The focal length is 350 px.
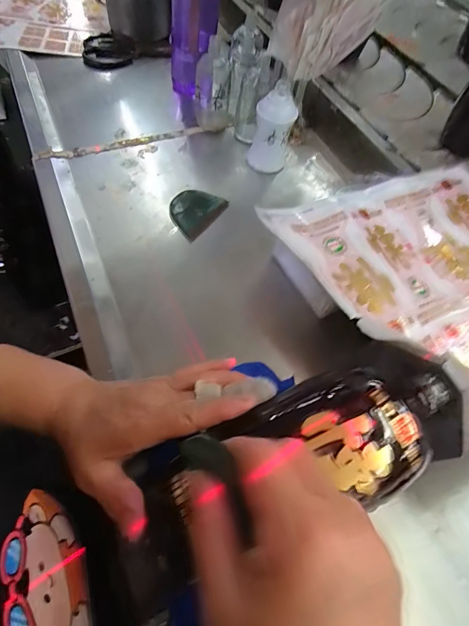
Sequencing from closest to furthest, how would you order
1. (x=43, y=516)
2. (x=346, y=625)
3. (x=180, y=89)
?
(x=346, y=625), (x=43, y=516), (x=180, y=89)

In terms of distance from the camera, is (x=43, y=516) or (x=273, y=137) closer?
(x=43, y=516)

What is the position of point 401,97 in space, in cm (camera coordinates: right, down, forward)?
(29.3, -38.3, 59.3)

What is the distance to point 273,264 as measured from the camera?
44.5cm

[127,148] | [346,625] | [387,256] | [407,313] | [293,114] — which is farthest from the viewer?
[127,148]

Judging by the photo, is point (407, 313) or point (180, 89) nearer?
point (407, 313)

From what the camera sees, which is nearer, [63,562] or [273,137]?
[63,562]

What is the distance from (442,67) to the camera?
24.27 inches

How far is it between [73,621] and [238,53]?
0.648m

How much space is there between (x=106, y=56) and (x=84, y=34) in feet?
0.228

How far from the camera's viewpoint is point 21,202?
0.665 metres

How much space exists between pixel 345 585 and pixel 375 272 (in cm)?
29.7

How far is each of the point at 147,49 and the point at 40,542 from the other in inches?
28.70

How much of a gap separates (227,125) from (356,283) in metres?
0.353

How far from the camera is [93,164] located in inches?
18.28

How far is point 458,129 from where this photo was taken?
0.518 metres

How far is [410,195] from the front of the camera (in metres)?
0.429

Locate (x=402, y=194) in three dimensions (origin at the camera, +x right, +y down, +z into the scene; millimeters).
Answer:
(205, -149, 428)

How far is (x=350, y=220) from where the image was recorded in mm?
398

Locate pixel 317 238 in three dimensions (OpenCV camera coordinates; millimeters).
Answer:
(89, -84, 377)

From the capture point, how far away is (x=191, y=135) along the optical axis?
0.519 m

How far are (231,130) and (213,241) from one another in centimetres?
21.7

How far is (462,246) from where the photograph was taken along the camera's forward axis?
42.4 centimetres
